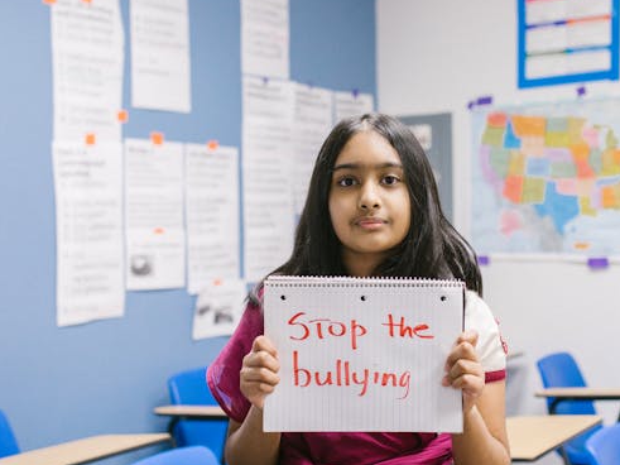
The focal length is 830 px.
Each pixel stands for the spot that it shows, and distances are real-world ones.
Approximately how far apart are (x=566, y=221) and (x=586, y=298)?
1.24 ft

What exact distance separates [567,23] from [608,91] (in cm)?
39

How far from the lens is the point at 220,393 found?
1208 millimetres

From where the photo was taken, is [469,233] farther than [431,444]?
Yes

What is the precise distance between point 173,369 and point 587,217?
2.01m

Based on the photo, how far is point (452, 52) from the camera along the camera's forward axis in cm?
429

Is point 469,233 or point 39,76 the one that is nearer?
point 39,76

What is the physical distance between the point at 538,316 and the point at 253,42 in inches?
75.3

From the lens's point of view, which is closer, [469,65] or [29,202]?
[29,202]

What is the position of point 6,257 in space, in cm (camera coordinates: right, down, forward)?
(-106, 9, 297)

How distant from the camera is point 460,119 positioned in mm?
4263

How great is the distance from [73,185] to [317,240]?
2.13 meters

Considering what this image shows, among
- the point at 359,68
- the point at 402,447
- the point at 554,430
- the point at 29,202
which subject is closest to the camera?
the point at 402,447

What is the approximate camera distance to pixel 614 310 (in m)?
3.76

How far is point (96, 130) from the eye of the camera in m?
3.24

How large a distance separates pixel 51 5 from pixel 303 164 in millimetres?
1497

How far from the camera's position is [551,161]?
391cm

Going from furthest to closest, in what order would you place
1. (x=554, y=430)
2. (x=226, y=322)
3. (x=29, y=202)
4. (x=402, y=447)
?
(x=226, y=322) → (x=29, y=202) → (x=554, y=430) → (x=402, y=447)

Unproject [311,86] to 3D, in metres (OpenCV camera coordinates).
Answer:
(0.01, -0.74, 4.21)

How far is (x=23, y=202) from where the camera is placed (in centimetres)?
302

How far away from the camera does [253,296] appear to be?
1213 millimetres

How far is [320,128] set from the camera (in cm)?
424

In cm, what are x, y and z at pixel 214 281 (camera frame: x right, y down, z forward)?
(-42, 22, 372)
